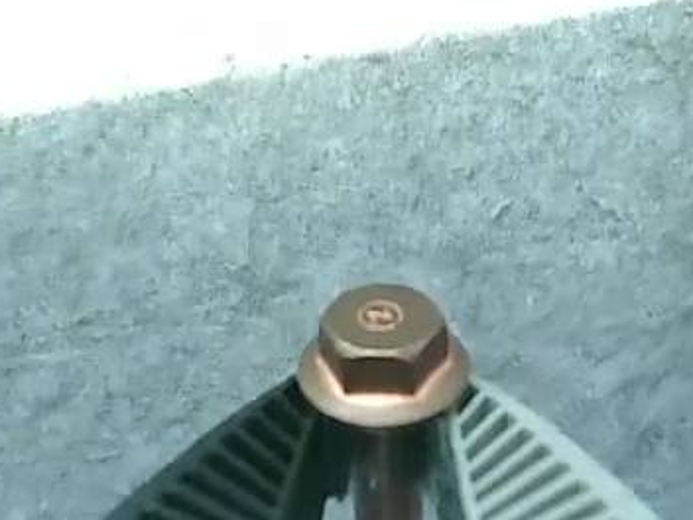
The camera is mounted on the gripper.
In this picture, how far from the camera is pixel (571, 400) (mm)?
290
I'd like to know the distance between pixel (504, 156) and pixel (682, 235). Report lengths in mm.
65
If you stretched a string from pixel (481, 487) straight to pixel (260, 89), how long would it be (mm)?
223
Distance of pixel (260, 89) from the lens (mm)?
299
depth from camera for pixel (682, 235)
Report lengths in mm.
290
By what amount is pixel (504, 156) deeper than pixel (217, 483) (mm)?
194
